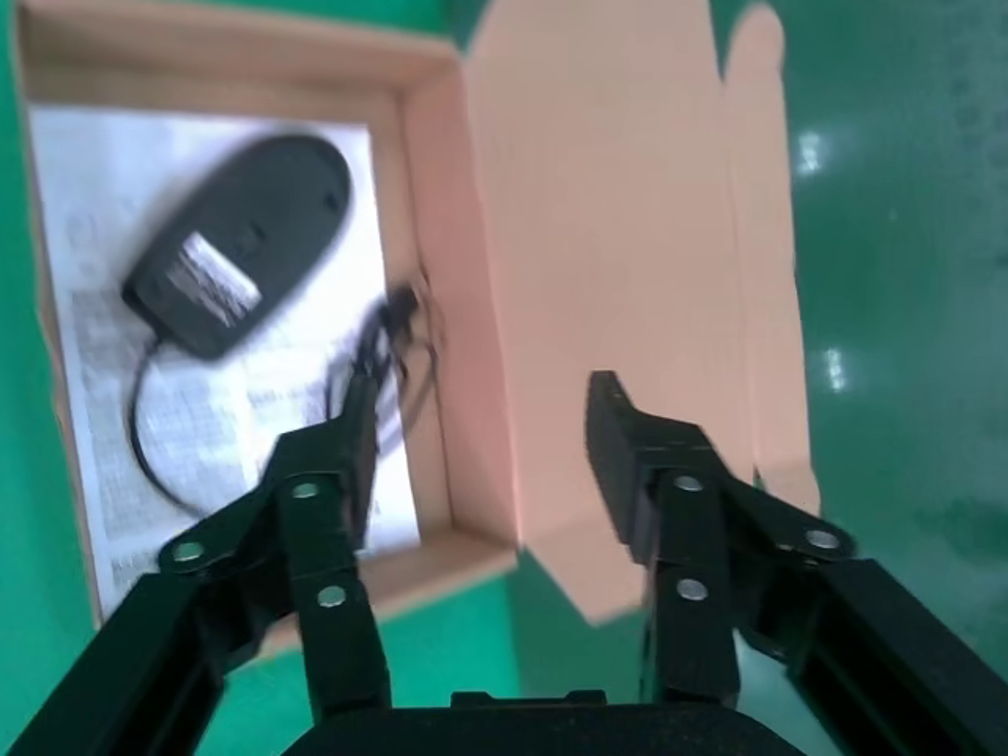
[request] Someone sharing the camera's viewpoint is told to glance toward the black mouse. With 12 o'clock straight ahead, should they glance nearer 3 o'clock or 9 o'clock?
[reply] 9 o'clock
[request] Is the horizontal gap from the black mouse to the left edge bigger than half the image width?
[reply] no
